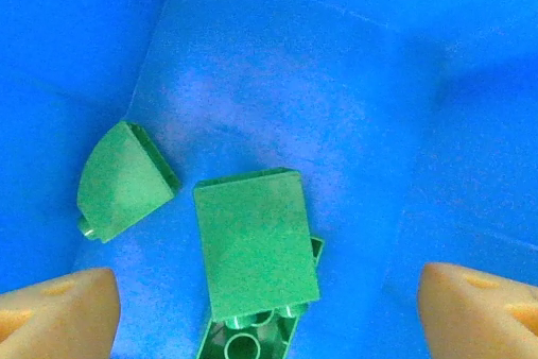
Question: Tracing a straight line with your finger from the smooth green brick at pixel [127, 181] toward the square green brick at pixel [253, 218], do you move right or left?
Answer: right

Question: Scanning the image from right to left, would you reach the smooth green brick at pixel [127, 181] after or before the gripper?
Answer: after

